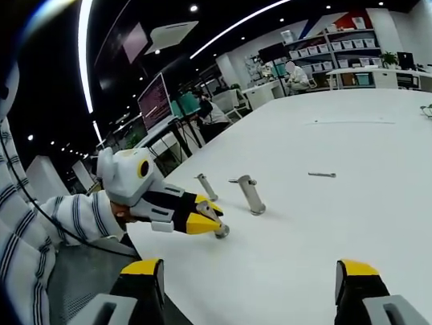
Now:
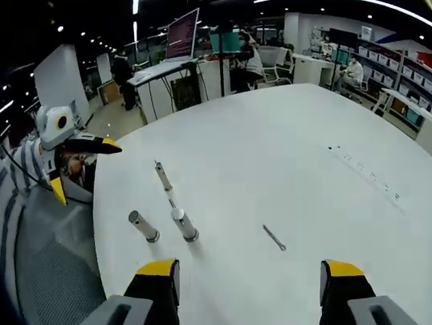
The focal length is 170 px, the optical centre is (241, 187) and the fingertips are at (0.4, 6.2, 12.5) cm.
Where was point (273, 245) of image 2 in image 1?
[324, 178]
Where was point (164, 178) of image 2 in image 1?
[208, 188]
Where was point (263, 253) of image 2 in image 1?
[322, 186]
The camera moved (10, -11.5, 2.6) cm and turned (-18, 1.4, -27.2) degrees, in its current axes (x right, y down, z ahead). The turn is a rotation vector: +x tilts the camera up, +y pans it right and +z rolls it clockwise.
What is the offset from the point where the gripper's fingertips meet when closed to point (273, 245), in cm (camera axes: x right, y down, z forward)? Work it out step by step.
In image 1: (324, 178)
Lens distortion: small
Corrected for the turn = (324, 178) rotated by (18, -1.4, 27.2) degrees = (329, 165)
Shift in y = 165 - 245 = -80 px
Pixels from centre = 165 - 187 = -22 px
Depth = (focal length · move down - pixels from centre · move ahead) / shift = (170 · (-11.5) - (-22) · 2.6) / (-80) = (-1955 - (-57.2)) / (-80) = -1897.8 / (-80) = 23.7 cm
Right of the camera ≈ 4.7 cm
Down from the camera ≈ 8.5 cm
From the fingertips = (right, down, depth) - fingertips = (4.7, 8.5, 23.7) - (0.4, 6.2, 12.5) = (4.3, 2.3, 11.2) cm
Would closing now pinch that exact spot? no
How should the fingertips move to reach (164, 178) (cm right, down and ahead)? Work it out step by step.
In image 1: (208, 188)
Lens distortion: small
Corrected for the turn = (208, 188) rotated by (18, -1.4, 27.2) degrees = (218, 117)
Shift in y = 117 - 178 = -61 px
Pixels from centre = 117 - 187 = -70 px
Depth = (focal length · move down - pixels from centre · move ahead) / shift = (170 · (-11.5) - (-70) · 2.6) / (-61) = (-1955 - (-182)) / (-61) = -1773 / (-61) = 29.1 cm
Right of the camera ≈ -14.3 cm
Down from the camera ≈ -1.7 cm
From the fingertips = (right, down, depth) - fingertips = (-14.3, -1.7, 29.1) - (0.4, 6.2, 12.5) = (-14.7, -7.9, 16.6) cm
Would closing now pinch that exact spot? no
